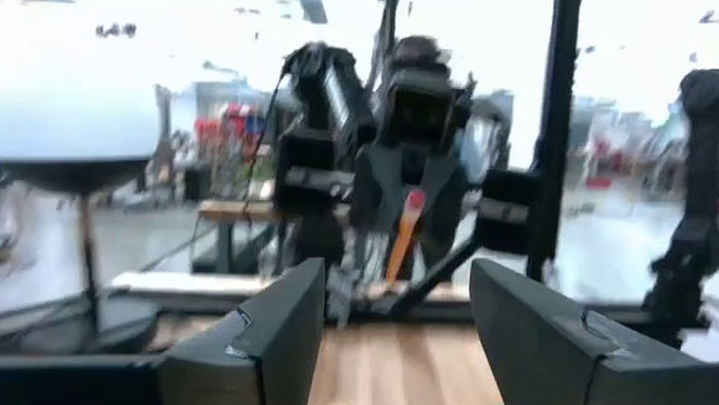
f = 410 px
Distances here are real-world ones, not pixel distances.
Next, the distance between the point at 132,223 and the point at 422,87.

524.2 cm

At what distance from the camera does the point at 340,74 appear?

54.3 cm

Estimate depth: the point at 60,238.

407.2 cm

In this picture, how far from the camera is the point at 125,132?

50.2 cm

